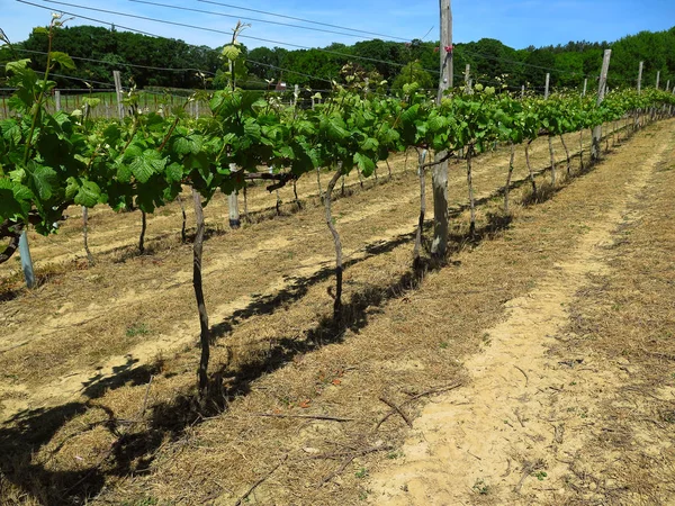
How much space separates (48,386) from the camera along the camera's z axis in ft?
17.1

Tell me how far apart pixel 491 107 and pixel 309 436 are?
6085 mm

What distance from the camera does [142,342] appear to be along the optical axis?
6.11 m

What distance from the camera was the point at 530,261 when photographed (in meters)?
7.94

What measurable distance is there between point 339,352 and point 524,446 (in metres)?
2.12

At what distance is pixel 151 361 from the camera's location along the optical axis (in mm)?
5598

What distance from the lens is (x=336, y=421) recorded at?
415 cm

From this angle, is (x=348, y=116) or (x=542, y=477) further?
(x=348, y=116)

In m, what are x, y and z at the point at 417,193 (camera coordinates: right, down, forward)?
(2.30, -1.69, 14.33)

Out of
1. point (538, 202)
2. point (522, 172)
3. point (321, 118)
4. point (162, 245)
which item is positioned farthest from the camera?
point (522, 172)

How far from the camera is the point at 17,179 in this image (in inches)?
93.6

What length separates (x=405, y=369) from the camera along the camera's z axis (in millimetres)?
4910

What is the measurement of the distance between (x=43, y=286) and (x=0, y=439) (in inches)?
168

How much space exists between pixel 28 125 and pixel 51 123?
0.34 m

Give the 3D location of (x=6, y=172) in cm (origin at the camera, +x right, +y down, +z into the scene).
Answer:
(-168, -41, 254)

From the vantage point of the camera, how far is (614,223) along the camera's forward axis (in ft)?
33.2

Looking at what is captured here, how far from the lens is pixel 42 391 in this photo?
16.8 ft

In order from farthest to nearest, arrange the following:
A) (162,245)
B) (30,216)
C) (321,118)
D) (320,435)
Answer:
(162,245) > (321,118) > (320,435) > (30,216)

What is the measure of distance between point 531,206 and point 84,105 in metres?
10.7

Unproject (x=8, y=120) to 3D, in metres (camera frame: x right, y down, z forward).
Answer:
(-1.74, -0.70, 2.65)

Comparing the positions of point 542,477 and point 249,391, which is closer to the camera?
point 542,477

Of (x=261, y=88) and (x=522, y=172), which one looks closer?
(x=261, y=88)

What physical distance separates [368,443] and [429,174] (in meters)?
14.1
